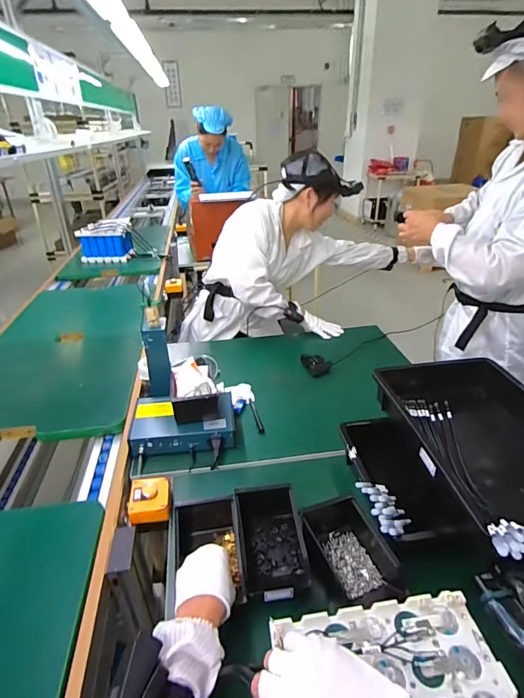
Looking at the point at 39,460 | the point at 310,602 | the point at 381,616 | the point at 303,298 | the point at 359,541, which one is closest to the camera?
the point at 381,616

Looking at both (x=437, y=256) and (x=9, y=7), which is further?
(x=9, y=7)

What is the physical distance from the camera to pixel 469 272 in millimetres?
1015

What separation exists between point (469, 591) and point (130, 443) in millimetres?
664

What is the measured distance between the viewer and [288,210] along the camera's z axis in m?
1.334

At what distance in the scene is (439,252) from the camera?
3.485 feet

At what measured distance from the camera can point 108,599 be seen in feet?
2.053

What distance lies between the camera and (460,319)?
120.8cm

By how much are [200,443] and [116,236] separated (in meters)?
1.414

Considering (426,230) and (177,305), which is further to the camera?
(177,305)

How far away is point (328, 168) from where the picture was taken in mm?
1291

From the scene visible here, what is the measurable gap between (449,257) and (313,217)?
0.473m

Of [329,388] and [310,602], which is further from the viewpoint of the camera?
[329,388]

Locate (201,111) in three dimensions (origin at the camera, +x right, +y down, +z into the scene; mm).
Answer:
(-320, -1258, 2130)

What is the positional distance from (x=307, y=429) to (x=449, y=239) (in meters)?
0.612

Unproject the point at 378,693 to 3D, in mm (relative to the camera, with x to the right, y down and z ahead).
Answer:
(98, 290, 338)

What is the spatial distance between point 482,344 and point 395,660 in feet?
3.161

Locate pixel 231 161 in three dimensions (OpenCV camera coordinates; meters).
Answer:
(-0.181, -1.113, 2.396)

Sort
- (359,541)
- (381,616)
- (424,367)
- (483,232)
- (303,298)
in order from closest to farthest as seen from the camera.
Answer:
(381,616)
(359,541)
(424,367)
(483,232)
(303,298)

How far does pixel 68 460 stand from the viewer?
53.61 inches

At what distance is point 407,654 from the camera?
0.428 metres

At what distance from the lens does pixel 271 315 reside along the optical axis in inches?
50.84

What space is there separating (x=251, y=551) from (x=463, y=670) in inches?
13.74
